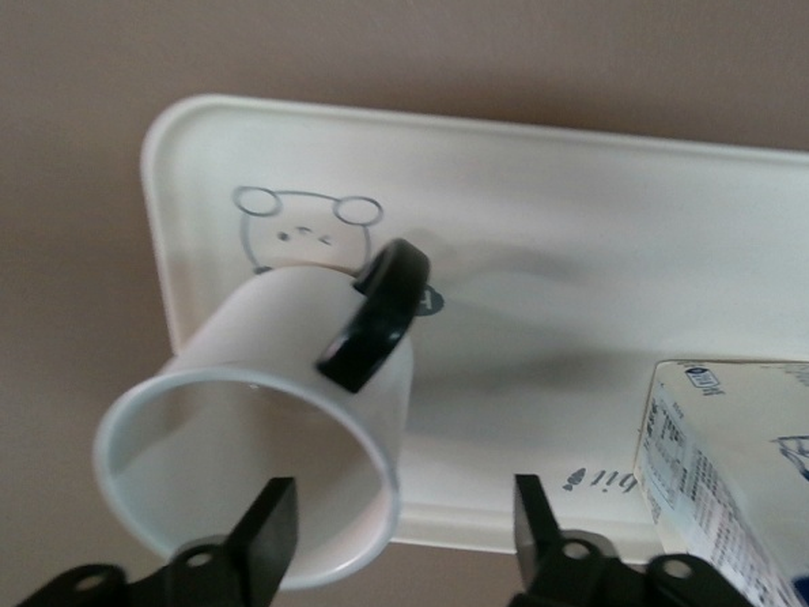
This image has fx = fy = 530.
Q: Along the approach axis only, how far from the fingertips to the cup seen at (252, 406)?
(A) 5 cm
(B) 8 cm
A: B
Q: Is the carton seen at (753, 460) sitting left or right of the fingertips?
(A) left
(B) right
A: B
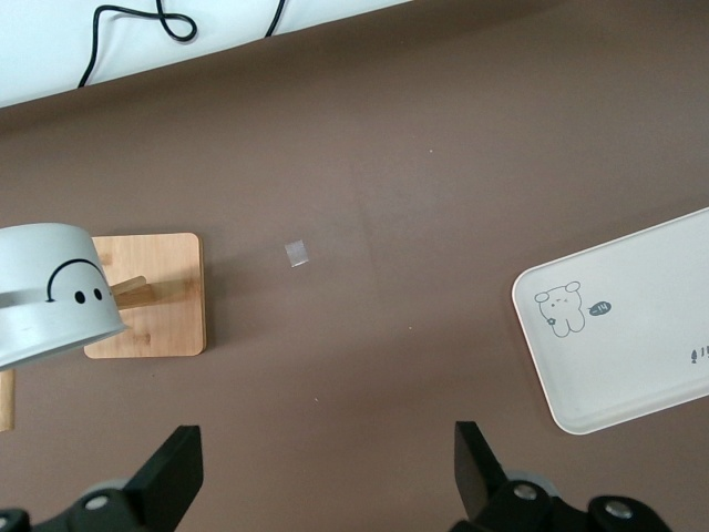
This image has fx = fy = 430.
Q: Along the approach axis only, how far from the fingertips to the small pale scrap seen at (296, 252)?
(A) 40 cm
(B) 69 cm
A: A
Q: Is the small pale scrap seen at (296, 252) sitting left or right of the fingertips?
(A) right
(B) left
A: B
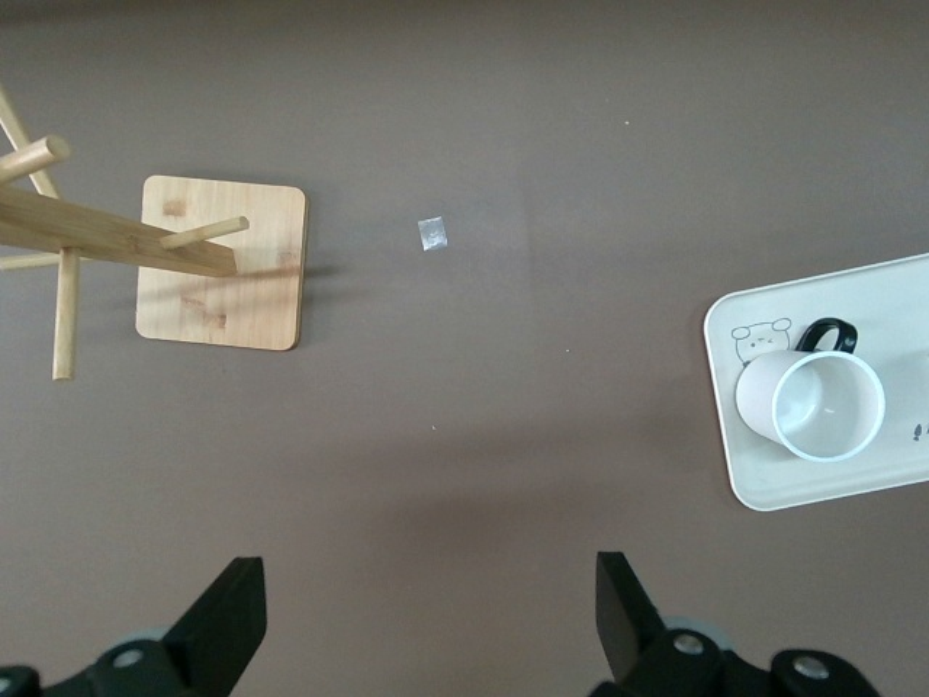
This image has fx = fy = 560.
Q: Along the approach axis only, how far from the fingertips to the small pale scrap seen at (430, 228)?
(A) 41 cm
(B) 19 cm
A: A
Q: Is the small pale scrap seen at (430, 228) sitting left or right of the fingertips?
(A) left
(B) right
A: A
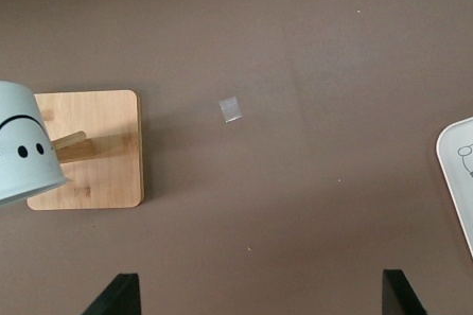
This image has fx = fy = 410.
Q: Along the approach axis only, how far from the fingertips to the small pale scrap seen at (230, 110)?
(A) 22 cm
(B) 40 cm
(C) 141 cm
(D) 75 cm
A: B
Q: Is the small pale scrap seen at (230, 110) sitting left or right of the fingertips?
(A) left
(B) right
A: A
